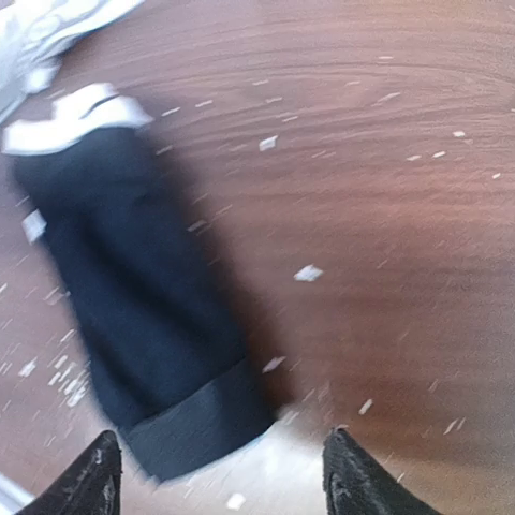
the white tag at x=35, y=219 L/R: left
fingertips to the white tag at x=35, y=219 along approach axis (centimetres): 13.5
